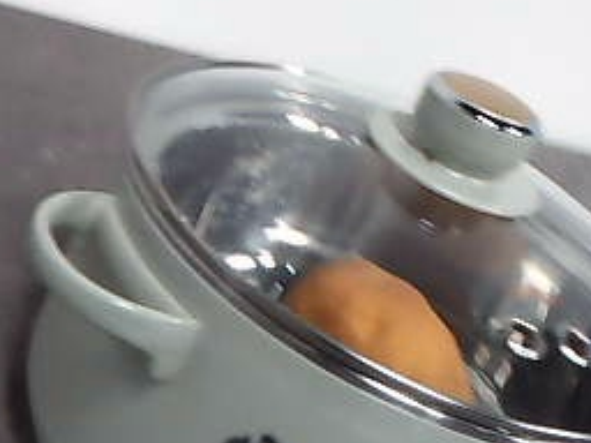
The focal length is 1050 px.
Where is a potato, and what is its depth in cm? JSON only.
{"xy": [372, 319], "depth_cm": 40.0}
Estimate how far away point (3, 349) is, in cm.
47.0
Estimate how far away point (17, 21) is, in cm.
78.4
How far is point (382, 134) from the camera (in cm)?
38.0
